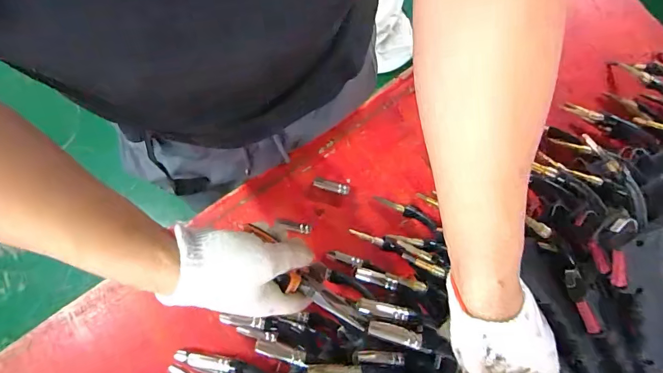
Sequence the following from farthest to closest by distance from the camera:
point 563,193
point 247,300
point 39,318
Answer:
point 39,318, point 563,193, point 247,300

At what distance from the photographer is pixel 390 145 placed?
0.567m

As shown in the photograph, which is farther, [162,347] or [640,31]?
[640,31]

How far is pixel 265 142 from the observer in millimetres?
464

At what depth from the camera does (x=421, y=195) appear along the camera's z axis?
547 mm

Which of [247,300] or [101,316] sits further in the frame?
[101,316]

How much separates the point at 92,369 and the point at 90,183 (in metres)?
0.351

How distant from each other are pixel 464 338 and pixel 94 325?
19.10 inches

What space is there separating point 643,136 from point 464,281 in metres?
0.382

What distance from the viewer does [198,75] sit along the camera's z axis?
0.343 metres

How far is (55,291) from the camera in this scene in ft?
4.032

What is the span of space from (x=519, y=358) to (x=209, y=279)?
9.84 inches

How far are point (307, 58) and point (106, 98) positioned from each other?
0.177 metres

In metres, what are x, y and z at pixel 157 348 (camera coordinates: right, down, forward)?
(-0.231, 0.215, 0.513)

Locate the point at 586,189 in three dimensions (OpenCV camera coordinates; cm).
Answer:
(29.1, 0.4, 44.2)

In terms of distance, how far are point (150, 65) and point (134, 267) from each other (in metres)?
0.167

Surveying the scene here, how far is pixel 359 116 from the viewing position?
0.580 m

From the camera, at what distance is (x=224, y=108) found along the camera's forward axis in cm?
37.9

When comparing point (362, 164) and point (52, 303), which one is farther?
point (52, 303)

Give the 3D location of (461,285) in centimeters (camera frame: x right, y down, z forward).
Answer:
(10.3, 7.9, 30.8)

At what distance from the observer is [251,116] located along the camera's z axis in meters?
0.403

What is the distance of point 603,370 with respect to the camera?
0.435 metres

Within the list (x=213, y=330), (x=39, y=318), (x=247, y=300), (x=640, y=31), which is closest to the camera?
(x=247, y=300)
